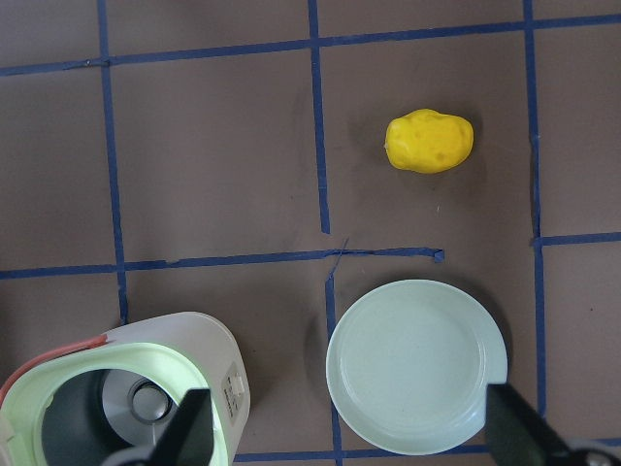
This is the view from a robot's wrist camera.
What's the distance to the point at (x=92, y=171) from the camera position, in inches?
Its depth is about 20.6in.
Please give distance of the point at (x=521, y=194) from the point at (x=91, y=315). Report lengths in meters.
Close to 0.519m.
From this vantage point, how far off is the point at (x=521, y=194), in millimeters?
Close to 502mm.
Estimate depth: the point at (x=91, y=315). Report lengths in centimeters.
I'd say 53.6cm.
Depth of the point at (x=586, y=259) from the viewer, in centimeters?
50.3cm from the camera.
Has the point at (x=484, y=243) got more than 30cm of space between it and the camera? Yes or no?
Yes.
